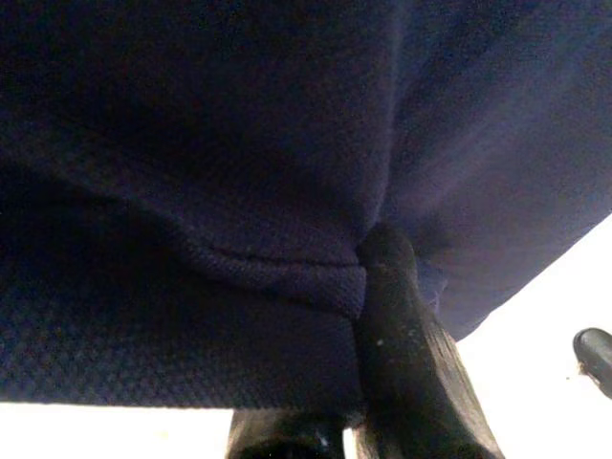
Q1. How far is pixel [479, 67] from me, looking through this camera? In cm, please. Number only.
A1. 7.4

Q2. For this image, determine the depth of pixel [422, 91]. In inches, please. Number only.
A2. 2.9

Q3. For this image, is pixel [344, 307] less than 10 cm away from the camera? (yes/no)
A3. Yes.

